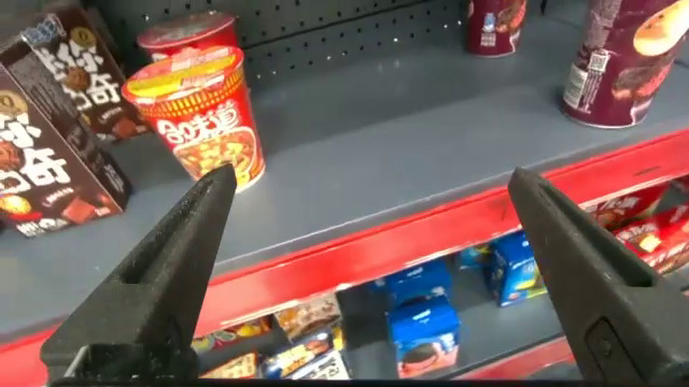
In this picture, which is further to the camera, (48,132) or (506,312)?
(506,312)

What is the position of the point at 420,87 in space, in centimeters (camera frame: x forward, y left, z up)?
(40.4, -8.7, 12.7)

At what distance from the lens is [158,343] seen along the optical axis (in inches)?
2.77

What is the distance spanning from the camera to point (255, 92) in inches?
17.59

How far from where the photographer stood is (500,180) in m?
0.276

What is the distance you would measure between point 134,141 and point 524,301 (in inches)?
24.66

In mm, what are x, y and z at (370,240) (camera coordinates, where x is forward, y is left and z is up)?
(255, -20, -29)

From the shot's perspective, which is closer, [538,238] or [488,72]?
[538,238]

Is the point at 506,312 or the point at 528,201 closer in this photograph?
the point at 528,201

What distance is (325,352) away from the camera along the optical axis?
1.433ft

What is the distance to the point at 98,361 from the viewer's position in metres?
0.061

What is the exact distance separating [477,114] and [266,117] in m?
0.221

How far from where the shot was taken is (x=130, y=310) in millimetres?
68

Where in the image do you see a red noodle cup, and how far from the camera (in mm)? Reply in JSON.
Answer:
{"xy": [199, 113], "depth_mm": 250}

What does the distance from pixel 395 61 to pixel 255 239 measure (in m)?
0.320

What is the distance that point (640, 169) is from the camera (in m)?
0.292

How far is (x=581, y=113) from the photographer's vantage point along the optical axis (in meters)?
0.318

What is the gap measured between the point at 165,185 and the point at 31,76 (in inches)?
4.85
